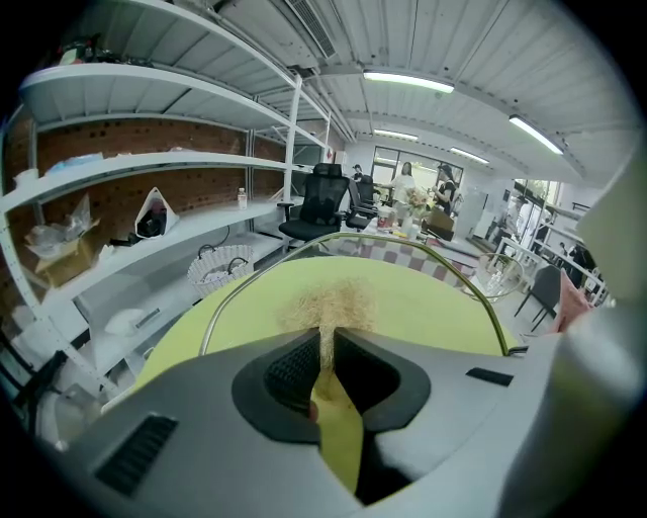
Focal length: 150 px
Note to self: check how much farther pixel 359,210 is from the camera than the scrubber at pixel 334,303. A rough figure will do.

1.7 m

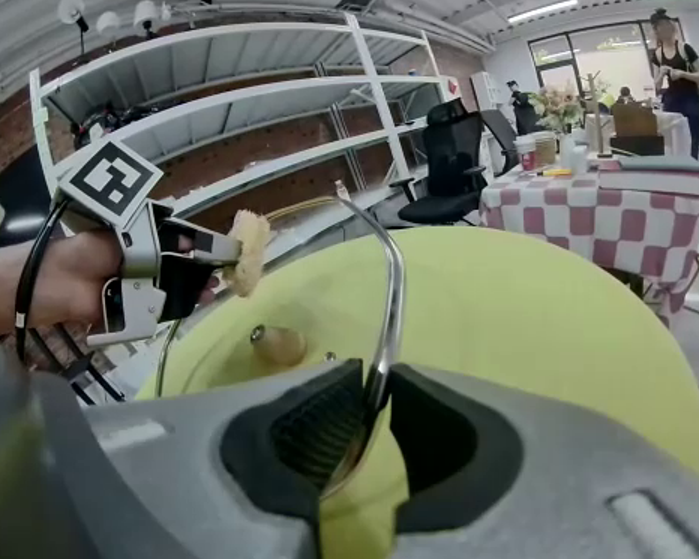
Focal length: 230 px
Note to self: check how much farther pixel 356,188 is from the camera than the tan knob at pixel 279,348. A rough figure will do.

1.9 m

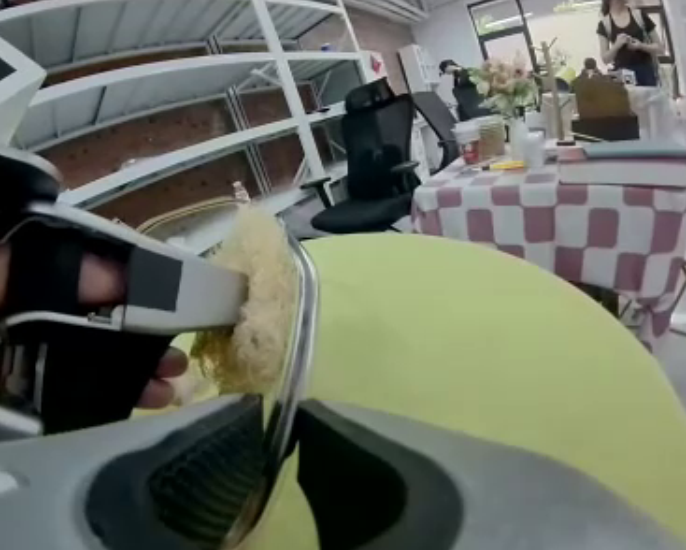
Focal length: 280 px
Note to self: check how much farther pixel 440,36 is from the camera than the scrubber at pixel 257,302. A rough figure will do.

4.1 m

